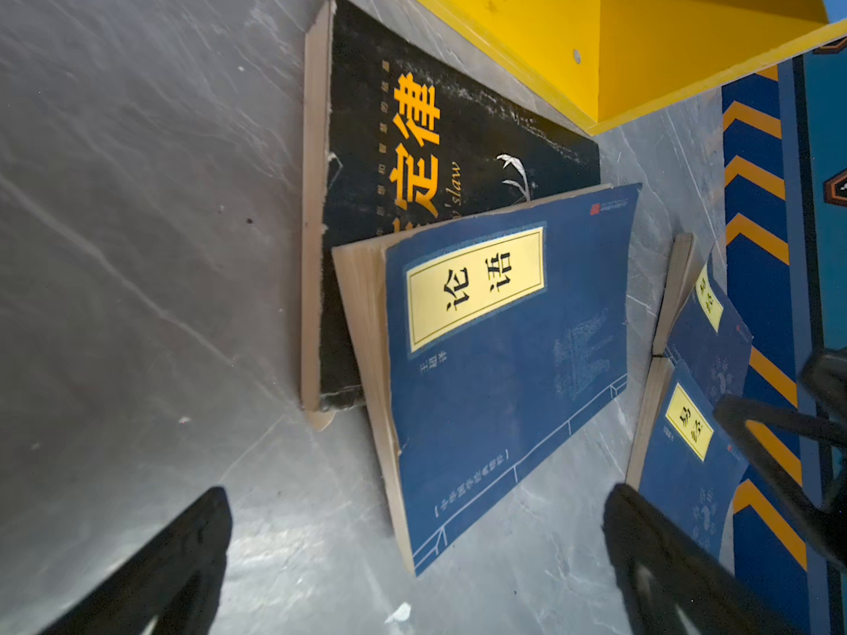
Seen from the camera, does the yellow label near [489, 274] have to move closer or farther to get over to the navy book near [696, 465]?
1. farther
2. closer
1
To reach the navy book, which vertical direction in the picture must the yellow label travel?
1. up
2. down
2
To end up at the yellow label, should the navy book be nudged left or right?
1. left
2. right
1
